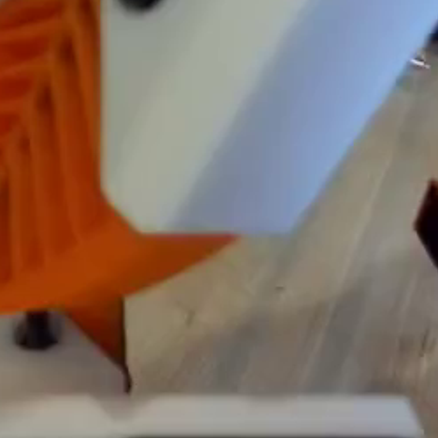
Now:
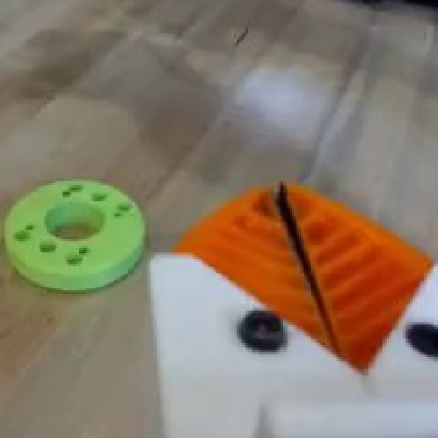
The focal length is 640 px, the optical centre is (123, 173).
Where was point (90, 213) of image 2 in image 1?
hidden
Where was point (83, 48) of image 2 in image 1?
hidden
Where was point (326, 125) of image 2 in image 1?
hidden
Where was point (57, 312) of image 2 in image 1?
hidden
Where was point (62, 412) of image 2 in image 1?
hidden
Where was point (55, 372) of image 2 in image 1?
hidden
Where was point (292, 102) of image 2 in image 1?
hidden
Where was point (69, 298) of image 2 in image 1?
hidden
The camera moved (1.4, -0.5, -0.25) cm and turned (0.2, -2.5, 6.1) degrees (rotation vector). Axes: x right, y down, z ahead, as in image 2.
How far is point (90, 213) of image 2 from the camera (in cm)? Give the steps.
Match in image 1: hidden, so can't triangulate
Depth ≈ 42.1 cm
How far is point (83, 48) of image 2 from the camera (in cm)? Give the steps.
Match in image 1: hidden, so can't triangulate
Depth ≈ 64.7 cm
